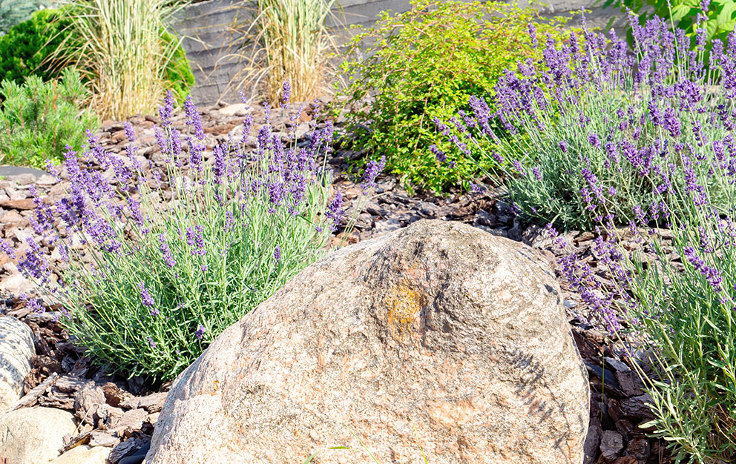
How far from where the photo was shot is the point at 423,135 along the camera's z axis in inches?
173

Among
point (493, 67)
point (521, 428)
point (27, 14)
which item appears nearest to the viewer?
point (521, 428)

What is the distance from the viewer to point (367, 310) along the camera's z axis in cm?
170

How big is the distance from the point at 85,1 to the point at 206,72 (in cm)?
198

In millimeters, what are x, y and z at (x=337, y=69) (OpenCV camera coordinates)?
(-339, -1840, 7012)

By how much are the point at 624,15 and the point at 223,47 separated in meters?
5.27

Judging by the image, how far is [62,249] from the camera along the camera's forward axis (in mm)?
2754

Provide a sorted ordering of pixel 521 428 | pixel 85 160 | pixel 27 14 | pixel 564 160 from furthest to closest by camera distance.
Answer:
pixel 27 14
pixel 85 160
pixel 564 160
pixel 521 428

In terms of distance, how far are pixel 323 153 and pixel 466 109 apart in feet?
3.96

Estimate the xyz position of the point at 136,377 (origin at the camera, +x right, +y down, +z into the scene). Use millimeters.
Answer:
(-1020, 644, 2740)

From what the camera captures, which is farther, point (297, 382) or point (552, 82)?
point (552, 82)

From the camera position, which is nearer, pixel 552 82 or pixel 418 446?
pixel 418 446

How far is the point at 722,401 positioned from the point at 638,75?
2.66 m

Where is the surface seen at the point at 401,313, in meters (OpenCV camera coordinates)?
(0.09, 0.22, 1.66)

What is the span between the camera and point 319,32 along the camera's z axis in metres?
6.98

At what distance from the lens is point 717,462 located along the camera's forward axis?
1.74m

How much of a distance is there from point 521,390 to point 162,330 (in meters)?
1.53

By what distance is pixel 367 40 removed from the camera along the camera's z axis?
7.92m

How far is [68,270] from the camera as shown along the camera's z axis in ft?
10.3

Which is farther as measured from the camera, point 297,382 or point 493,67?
point 493,67

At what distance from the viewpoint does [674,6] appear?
463cm

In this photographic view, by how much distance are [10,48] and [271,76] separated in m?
4.18

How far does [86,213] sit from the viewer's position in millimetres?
2574
